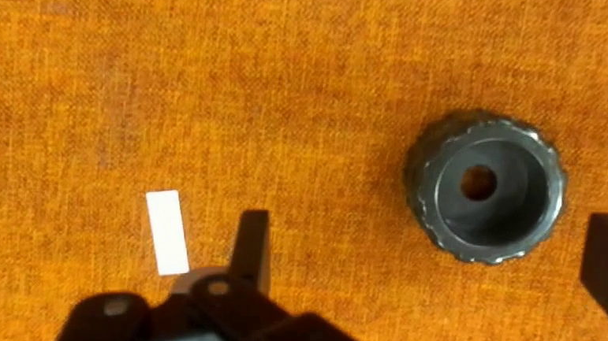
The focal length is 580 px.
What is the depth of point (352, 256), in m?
0.26
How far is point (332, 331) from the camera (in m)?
0.10
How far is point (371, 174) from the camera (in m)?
0.25
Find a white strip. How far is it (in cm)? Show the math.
Pixel: (162, 200)
Opposite edges: (161, 192), (173, 274)
Apparent span = sqrt((173 - 161)^2 + (274 - 192)^2) = 83 px
Real span ≈ 3.8 cm
Distance from the camera = focal length * real span / apparent span = 580 * 3.8 / 83 = 26.6 cm
